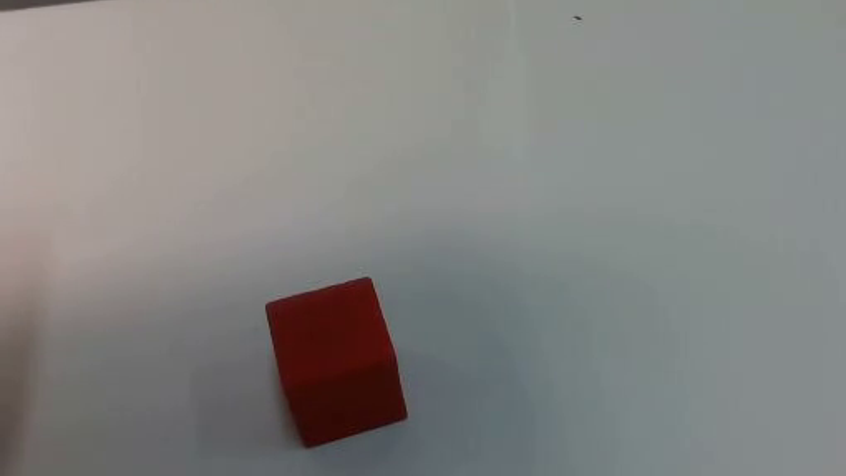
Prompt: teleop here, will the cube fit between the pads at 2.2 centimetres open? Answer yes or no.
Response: no

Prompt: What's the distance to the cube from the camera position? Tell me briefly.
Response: About 43.1 centimetres from the camera.

